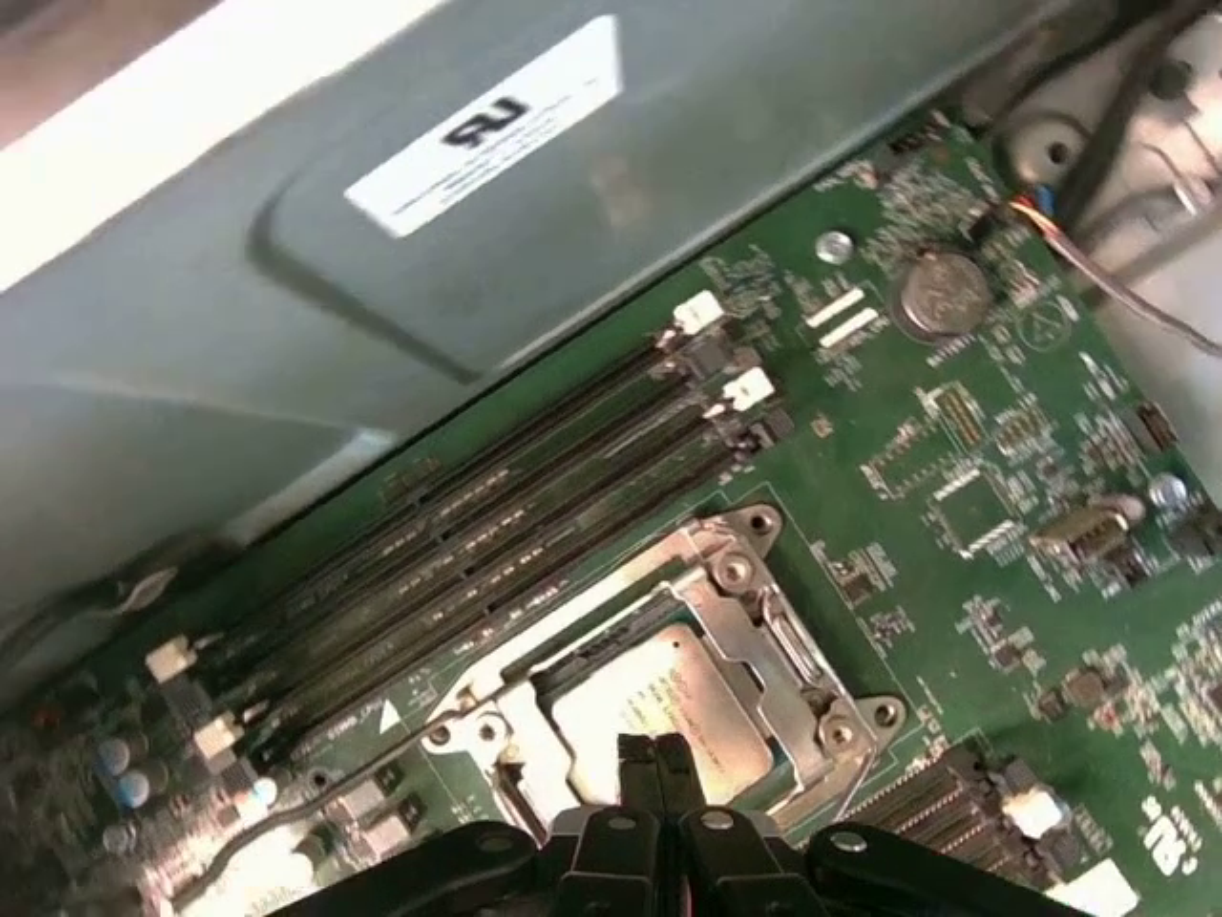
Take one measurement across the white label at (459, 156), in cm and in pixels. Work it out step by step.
Physical size ≈ 3.1 cm
Opposite edges: (369, 217), (618, 49)
Size in the image = sqrt((618 - 369)^2 + (217 - 49)^2) = 300 px
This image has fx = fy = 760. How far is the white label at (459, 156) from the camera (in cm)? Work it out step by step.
Depth = focal length * physical size / size in the image = 760 * 3.1 / 300 = 7.9 cm
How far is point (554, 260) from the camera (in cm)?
13.0
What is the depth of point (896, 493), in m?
0.184
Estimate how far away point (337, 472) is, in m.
0.184
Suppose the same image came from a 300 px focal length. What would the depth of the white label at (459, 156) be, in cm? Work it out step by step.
Depth = focal length * physical size / size in the image = 300 * 3.1 / 300 = 3.1 cm
